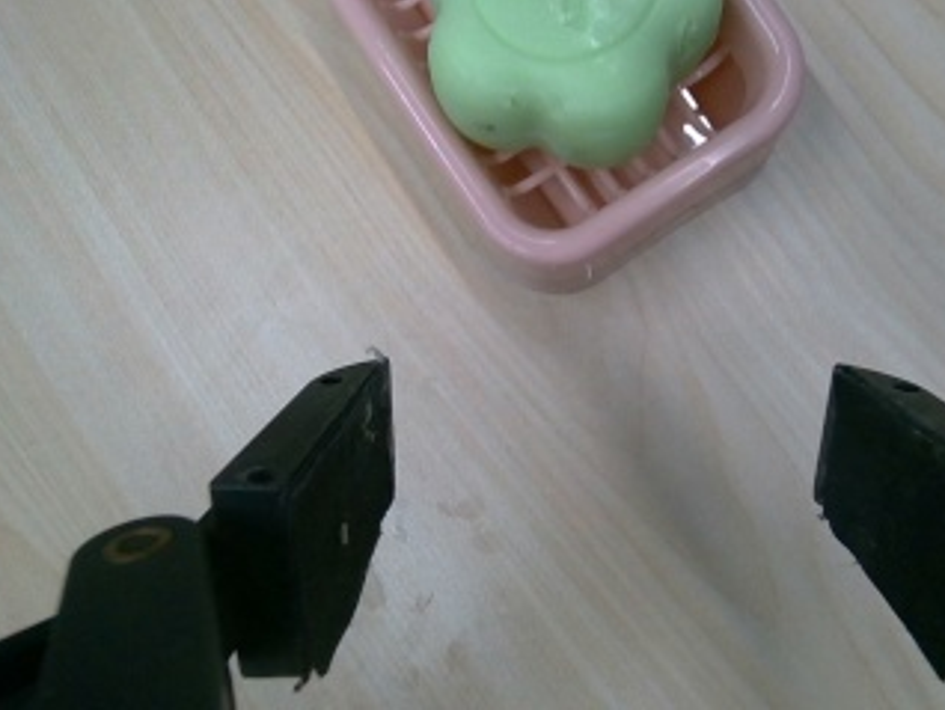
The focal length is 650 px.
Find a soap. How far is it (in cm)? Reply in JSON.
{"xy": [569, 66], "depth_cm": 12.7}
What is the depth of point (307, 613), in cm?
6.8
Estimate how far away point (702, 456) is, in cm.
17.2
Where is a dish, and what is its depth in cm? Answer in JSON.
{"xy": [613, 233], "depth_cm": 14.3}
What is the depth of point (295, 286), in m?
0.182
